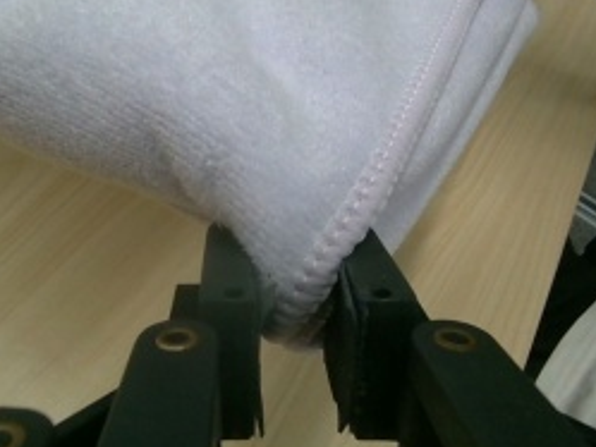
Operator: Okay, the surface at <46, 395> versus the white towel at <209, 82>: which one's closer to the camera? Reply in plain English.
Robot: Of the surface at <46, 395> and the white towel at <209, 82>, the lower depth value goes to the white towel at <209, 82>.
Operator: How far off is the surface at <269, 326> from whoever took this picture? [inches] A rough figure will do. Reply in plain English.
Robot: The distance between the lens and the surface at <269, 326> is 4 inches.
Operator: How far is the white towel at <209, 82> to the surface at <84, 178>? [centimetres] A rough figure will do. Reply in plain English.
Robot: The 3D distance between the white towel at <209, 82> and the surface at <84, 178> comes to 15 centimetres.
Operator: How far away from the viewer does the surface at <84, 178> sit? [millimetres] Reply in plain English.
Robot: The surface at <84, 178> has a depth from the camera of 227 millimetres.
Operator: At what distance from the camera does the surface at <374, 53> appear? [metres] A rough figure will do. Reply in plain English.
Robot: Relative to the camera, the surface at <374, 53> sits at a depth of 0.13 metres.
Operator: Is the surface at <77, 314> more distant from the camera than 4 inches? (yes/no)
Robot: Yes
